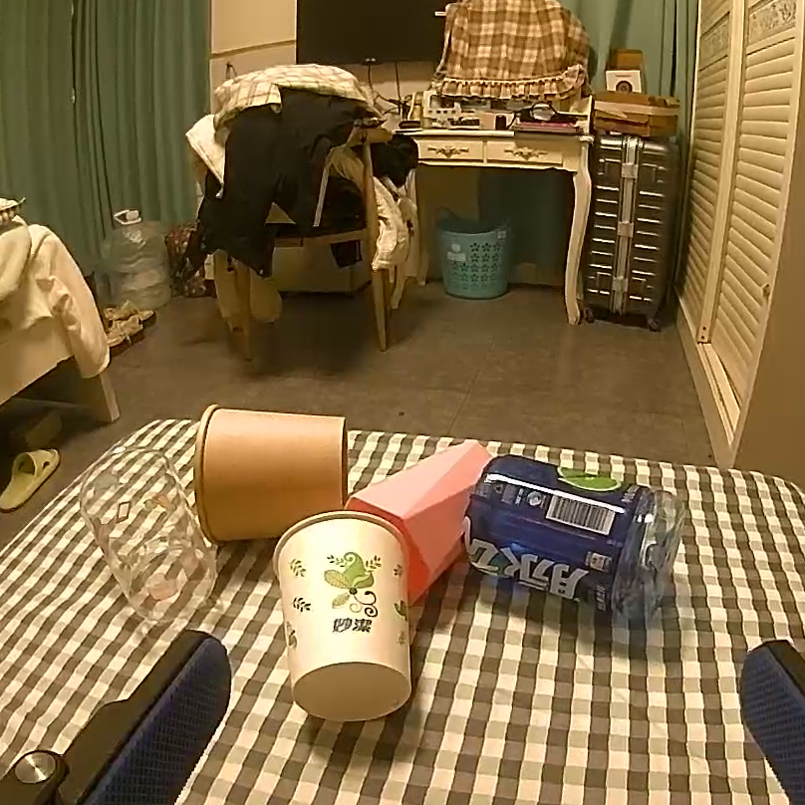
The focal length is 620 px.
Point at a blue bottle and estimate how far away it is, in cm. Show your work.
Position in the image: (568, 532)
Opposite edges: (469, 508), (672, 562)
Apparent size = sqrt((672 - 469)^2 + (562 - 508)^2) = 210 px
Physical size ≈ 10.9 cm
Depth = focal length * physical size / apparent size = 620 * 10.9 / 210 = 32.2 cm
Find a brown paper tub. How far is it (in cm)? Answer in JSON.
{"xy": [264, 469], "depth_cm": 33.3}
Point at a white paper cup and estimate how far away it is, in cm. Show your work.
Position in the image: (341, 564)
Opposite edges: (283, 620), (408, 611)
Apparent size = sqrt((408 - 283)^2 + (620 - 611)^2) = 125 px
Physical size ≈ 5.6 cm
Depth = focal length * physical size / apparent size = 620 * 5.6 / 125 = 27.8 cm
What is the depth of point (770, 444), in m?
1.15
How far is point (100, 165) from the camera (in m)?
2.75
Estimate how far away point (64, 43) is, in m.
2.21
